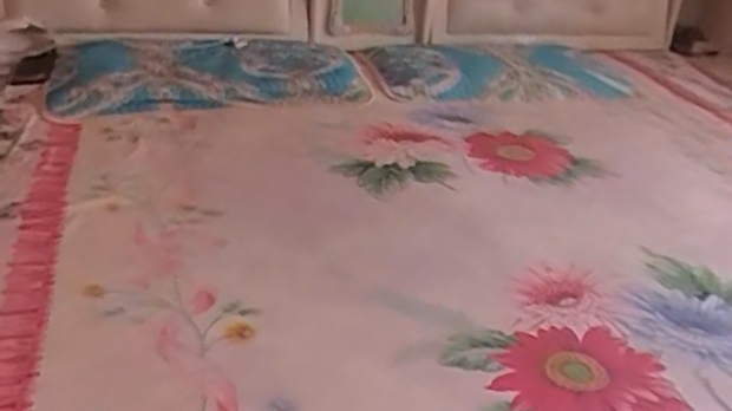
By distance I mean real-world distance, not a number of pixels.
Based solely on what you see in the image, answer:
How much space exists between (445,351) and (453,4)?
4.272ft

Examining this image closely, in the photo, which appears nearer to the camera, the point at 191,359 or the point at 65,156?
the point at 191,359

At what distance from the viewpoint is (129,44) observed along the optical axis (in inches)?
69.48

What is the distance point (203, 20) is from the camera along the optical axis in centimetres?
180.0

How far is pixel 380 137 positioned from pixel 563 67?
0.77 m

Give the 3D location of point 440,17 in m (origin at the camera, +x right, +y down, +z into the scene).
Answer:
(0.203, -0.510, 2.040)

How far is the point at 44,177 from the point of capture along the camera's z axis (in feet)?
4.15

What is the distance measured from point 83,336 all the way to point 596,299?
0.69 metres

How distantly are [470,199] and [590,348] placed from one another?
42.6cm

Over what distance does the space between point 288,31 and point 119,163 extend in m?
0.74

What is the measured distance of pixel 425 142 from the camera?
1.51 meters

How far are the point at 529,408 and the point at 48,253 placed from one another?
69.1cm

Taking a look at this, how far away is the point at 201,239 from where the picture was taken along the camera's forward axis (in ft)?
3.73

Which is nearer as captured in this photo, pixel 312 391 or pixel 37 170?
pixel 312 391

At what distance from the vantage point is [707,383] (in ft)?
3.04

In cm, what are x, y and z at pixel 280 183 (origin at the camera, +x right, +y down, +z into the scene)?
(-15.2, -3.9, 133.5)

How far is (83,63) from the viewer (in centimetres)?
163.8

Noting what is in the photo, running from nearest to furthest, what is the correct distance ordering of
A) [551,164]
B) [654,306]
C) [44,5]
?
[654,306], [551,164], [44,5]

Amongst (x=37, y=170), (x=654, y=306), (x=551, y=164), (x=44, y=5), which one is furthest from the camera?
(x=44, y=5)

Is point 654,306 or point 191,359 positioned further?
point 654,306

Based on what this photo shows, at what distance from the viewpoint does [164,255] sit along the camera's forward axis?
109.7cm

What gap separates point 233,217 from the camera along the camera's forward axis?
1.21 meters

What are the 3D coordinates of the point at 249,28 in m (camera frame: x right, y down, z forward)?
(-0.282, -0.428, 1.827)
